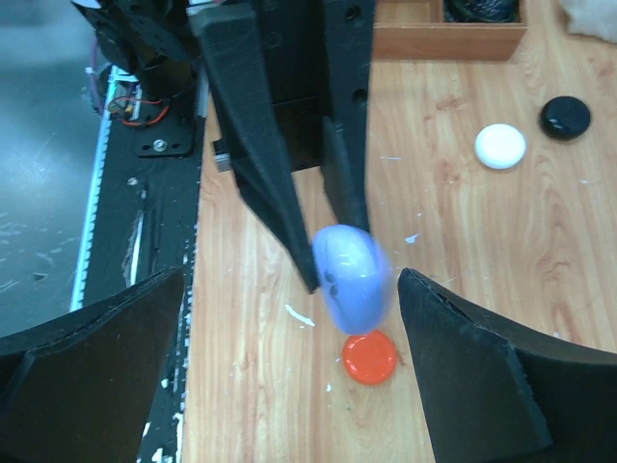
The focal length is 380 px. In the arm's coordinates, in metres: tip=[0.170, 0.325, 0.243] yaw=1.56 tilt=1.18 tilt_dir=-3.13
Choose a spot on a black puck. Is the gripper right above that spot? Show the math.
Black puck: at (564, 116)
Going straight down, the gripper lands at: (311, 321)
Offset right in the picture ≈ 0.267 m
Offset up in the picture ≈ 0.207 m
Picture right, in the arm's axes = (cos(yaw), sin(yaw)) = (cos(1.56), sin(1.56)) = (0.011, 1.000)
Picture up, in the arm's axes = (-sin(yaw), cos(yaw)) = (-1.000, 0.011)
Move = offset right × picture right + offset up × picture up = 0.267 × (0.011, 1.000) + 0.207 × (-1.000, 0.011) = (-0.204, 0.269) m
New position = tip + move = (0.170, 0.325) + (-0.204, 0.269) = (-0.034, 0.594) m
Length of the move = √((-0.204)² + 0.269²) = 0.338 m
Lined up (within 0.02 m)? 0.338 ≥ 0.02, so no
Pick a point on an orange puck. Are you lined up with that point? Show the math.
Orange puck: at (369, 354)
Going straight down, the gripper lands at: (311, 321)
Offset right in the picture ≈ 0.053 m
Offset up in the picture ≈ -0.030 m
Picture right, in the arm's axes = (cos(yaw), sin(yaw)) = (cos(1.56), sin(1.56)) = (0.011, 1.000)
Picture up, in the arm's axes = (-sin(yaw), cos(yaw)) = (-1.000, 0.011)
Move = offset right × picture right + offset up × picture up = 0.053 × (0.011, 1.000) + (-0.030) × (-1.000, 0.011) = (0.031, 0.053) m
New position = tip + move = (0.170, 0.325) + (0.031, 0.053) = (0.201, 0.378) m
Length of the move = √(0.031² + 0.053²) = 0.061 m
Lined up (within 0.02 m)? 0.061 ≥ 0.02, so no
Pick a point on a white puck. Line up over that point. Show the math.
White puck: at (499, 142)
Going straight down, the gripper lands at: (311, 321)
Offset right in the picture ≈ 0.197 m
Offset up in the picture ≈ 0.178 m
Picture right, in the arm's axes = (cos(yaw), sin(yaw)) = (cos(1.56), sin(1.56)) = (0.011, 1.000)
Picture up, in the arm's axes = (-sin(yaw), cos(yaw)) = (-1.000, 0.011)
Move = offset right × picture right + offset up × picture up = 0.197 × (0.011, 1.000) + 0.178 × (-1.000, 0.011) = (-0.176, 0.199) m
New position = tip + move = (0.170, 0.325) + (-0.176, 0.199) = (-0.006, 0.524) m
Length of the move = √((-0.176)² + 0.199²) = 0.266 m
Lined up before the move (within 0.02 m)? 0.266 ≥ 0.02, so no
